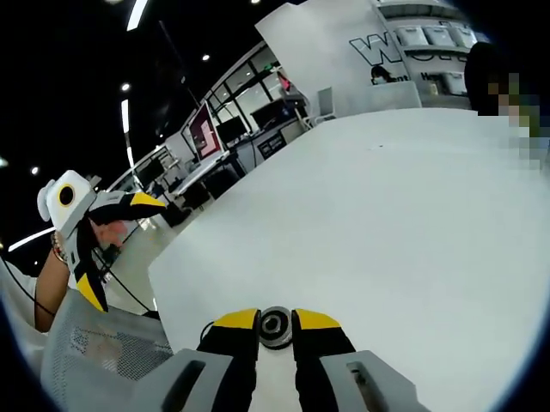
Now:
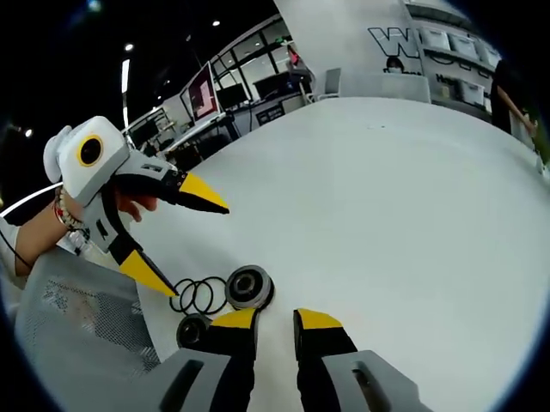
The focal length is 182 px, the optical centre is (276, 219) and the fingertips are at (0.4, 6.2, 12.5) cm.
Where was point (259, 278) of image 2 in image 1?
[285, 318]
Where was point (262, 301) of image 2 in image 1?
[289, 337]
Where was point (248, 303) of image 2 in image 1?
[276, 340]
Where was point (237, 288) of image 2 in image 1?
[266, 329]
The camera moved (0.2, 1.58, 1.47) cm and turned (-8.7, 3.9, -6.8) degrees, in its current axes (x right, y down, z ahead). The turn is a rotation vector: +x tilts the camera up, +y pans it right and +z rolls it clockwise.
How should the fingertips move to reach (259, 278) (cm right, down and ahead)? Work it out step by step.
In image 1: (285, 318)
Lens distortion: too large to triangulate
Depth ~ 14.6 cm
Right of the camera ~ -1.4 cm
Down from the camera ~ 4.9 cm
From the fingertips = (right, down, depth) - fingertips = (-1.4, 4.9, 14.6) - (0.4, 6.2, 12.5) = (-1.8, -1.3, 2.1) cm
If I closed now, would that point be between the fingertips? no
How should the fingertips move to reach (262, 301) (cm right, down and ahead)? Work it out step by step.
In image 1: (289, 337)
Lens distortion: too large to triangulate
Depth ~ 13.6 cm
Right of the camera ~ -1.1 cm
Down from the camera ~ 6.6 cm
From the fingertips = (right, down, depth) - fingertips = (-1.1, 6.6, 13.6) - (0.4, 6.2, 12.5) = (-1.5, 0.4, 1.1) cm
If I closed now, would that point be between the fingertips? maybe
